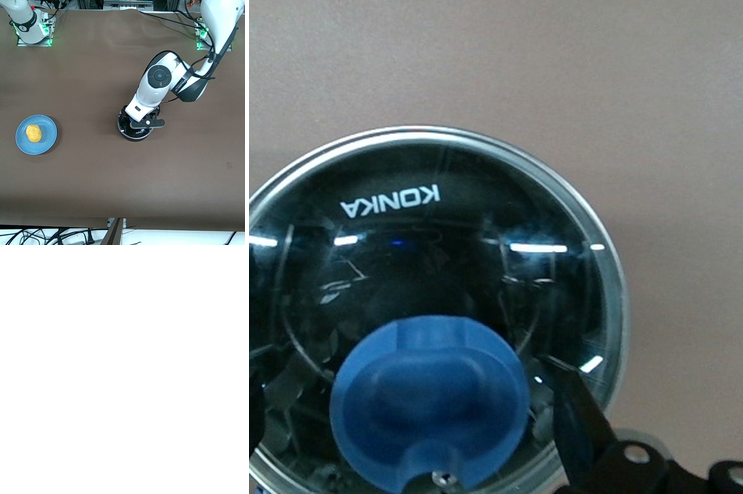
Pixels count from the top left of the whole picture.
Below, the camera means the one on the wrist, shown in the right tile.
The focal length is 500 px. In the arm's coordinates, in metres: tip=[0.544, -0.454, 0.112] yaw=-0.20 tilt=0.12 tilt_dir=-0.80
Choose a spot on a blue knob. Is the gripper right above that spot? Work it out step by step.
Blue knob: at (427, 405)
Spot straight below the gripper: (410, 380)
Offset right in the image ≈ 0.005 m
Offset up in the image ≈ -0.004 m
Image right, in the arm's axes = (cos(yaw), sin(yaw)) = (cos(-0.20), sin(-0.20)) = (0.980, -0.199)
Image up, in the arm's axes = (-sin(yaw), cos(yaw)) = (0.199, 0.980)
Move = offset right × image right + offset up × image up = 0.005 × (0.980, -0.199) + (-0.004) × (0.199, 0.980) = (0.004, -0.005) m
Goal = tip + move = (0.544, -0.454) + (0.004, -0.005) = (0.548, -0.459) m
Length of the move = √(0.004² + (-0.005)²) = 0.006 m
Lined up (within 0.02 m)? 0.006 < 0.02, so yes
